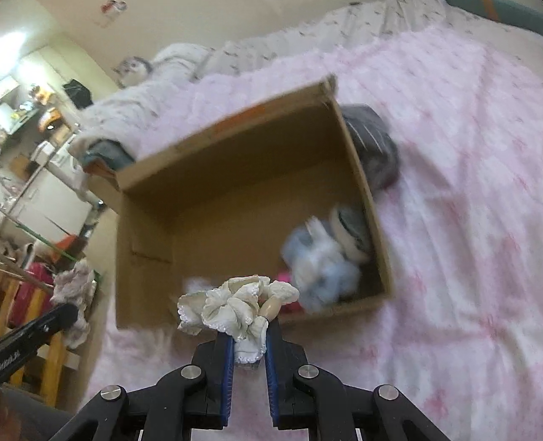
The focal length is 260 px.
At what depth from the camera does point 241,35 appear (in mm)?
1298

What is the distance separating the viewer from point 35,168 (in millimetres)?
1866

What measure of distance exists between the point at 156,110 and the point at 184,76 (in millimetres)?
313

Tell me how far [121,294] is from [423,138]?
0.458m

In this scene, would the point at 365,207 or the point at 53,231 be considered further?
the point at 53,231

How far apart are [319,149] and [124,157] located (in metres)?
0.520

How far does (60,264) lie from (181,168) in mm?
1685

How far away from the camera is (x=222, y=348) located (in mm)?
87

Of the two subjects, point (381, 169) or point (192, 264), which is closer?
point (381, 169)

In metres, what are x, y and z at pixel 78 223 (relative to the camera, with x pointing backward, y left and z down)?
(-2.200, 2.036, -0.039)

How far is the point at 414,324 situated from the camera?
0.206 meters

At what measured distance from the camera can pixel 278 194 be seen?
1.078ft

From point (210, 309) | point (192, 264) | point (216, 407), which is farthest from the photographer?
point (192, 264)

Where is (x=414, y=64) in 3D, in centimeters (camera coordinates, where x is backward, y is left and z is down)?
(-48.3, -35.6, -39.8)

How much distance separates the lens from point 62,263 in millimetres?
1316

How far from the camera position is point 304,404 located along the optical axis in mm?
61

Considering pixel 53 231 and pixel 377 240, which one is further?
pixel 53 231

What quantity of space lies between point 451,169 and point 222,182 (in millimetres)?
300

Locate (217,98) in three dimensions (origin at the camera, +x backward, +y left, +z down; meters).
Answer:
(-0.748, 0.162, -0.392)

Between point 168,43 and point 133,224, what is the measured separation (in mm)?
1578

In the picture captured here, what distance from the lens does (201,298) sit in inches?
4.84

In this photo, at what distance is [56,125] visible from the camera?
2.122m

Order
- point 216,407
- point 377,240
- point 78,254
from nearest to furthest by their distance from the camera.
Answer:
point 216,407
point 377,240
point 78,254
